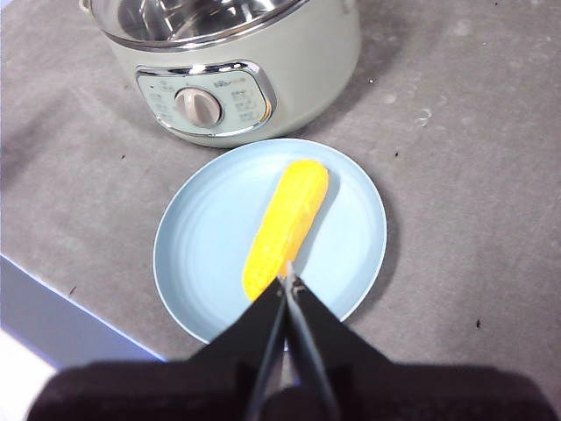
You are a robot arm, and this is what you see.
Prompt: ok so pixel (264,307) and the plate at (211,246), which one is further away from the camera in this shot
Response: The plate at (211,246), by depth.

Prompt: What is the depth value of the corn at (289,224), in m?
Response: Roughly 0.316 metres from the viewpoint.

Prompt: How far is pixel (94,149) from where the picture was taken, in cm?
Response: Estimated at 46.6 centimetres.

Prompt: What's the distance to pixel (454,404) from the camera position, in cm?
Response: 5.3 centimetres, roughly.

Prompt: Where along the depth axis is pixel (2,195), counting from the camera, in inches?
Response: I'd say 18.0 inches.

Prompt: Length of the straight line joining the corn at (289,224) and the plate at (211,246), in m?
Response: roughly 0.084 metres

